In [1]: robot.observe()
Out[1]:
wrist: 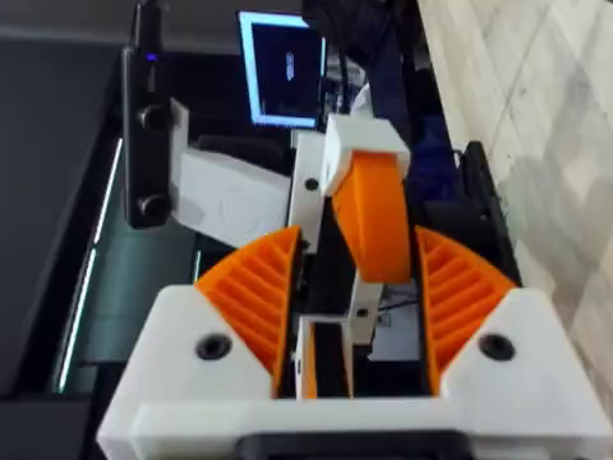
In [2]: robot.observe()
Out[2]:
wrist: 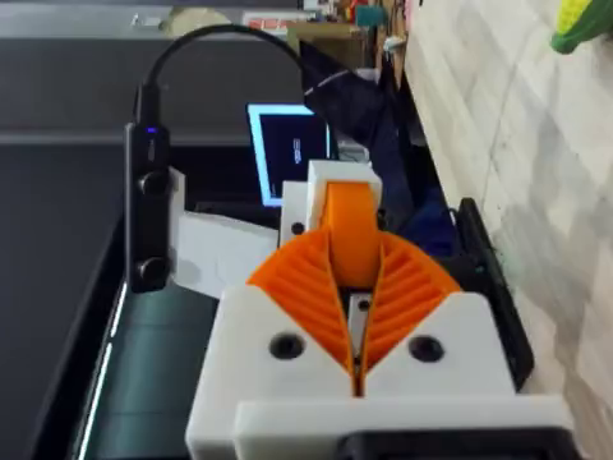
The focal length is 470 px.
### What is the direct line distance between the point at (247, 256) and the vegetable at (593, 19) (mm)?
The segment joining the point at (247, 256) and the vegetable at (593, 19) has a length of 247 millimeters.

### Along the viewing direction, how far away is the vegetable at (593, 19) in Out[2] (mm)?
Relative to the camera, the vegetable at (593, 19) in Out[2] sits at a depth of 241 millimeters.

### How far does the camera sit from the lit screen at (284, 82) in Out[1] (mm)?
The camera sees the lit screen at (284, 82) in Out[1] at a depth of 1879 millimeters.

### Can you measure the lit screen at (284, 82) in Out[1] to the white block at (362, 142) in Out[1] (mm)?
As the crow flies, the lit screen at (284, 82) in Out[1] to the white block at (362, 142) in Out[1] is 1761 millimeters.

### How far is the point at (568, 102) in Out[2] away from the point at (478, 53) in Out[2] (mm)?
Taking depth into account, the point at (568, 102) in Out[2] and the point at (478, 53) in Out[2] are 188 millimeters apart.

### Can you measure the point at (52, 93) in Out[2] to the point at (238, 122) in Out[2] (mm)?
Measured point to point, the point at (52, 93) in Out[2] and the point at (238, 122) in Out[2] are 1085 millimeters apart.

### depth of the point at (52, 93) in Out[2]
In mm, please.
The distance from the camera to the point at (52, 93) in Out[2] comes out to 2872 millimeters.

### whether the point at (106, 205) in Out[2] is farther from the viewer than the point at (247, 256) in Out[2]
yes

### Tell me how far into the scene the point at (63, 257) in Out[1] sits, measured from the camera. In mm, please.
The point at (63, 257) in Out[1] lies at roughly 2522 millimeters from the camera.

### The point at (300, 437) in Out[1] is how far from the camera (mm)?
The point at (300, 437) in Out[1] lies at roughly 90 millimeters from the camera.

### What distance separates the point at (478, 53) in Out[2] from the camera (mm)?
The point at (478, 53) in Out[2] sits 463 millimeters from the camera.

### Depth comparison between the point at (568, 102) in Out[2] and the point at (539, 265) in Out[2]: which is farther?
Given the point at (568, 102) in Out[2] and the point at (539, 265) in Out[2], the farther one from the lens is the point at (539, 265) in Out[2].

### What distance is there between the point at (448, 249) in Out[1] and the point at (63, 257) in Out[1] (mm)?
The point at (448, 249) in Out[1] and the point at (63, 257) in Out[1] are 2701 millimeters apart.

